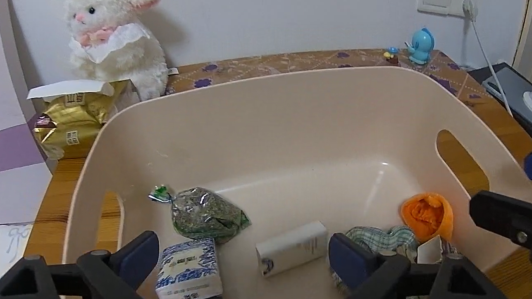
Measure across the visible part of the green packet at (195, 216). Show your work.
Physical size ≈ 4.8 cm
Opposite edges: (183, 235), (211, 191)
Apparent size = √((211 − 183)² + (235 − 191)²) = 52 px
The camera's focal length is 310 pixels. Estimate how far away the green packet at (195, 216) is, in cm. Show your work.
Depth = focal length × physical size / apparent size = 310 × 4.8 / 52 = 28.6 cm
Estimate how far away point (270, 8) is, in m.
0.50
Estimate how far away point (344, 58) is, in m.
0.54
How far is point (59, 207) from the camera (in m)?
0.33
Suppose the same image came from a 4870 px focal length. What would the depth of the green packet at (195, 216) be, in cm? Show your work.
Depth = focal length × physical size / apparent size = 4870 × 4.8 / 52 = 449.5 cm
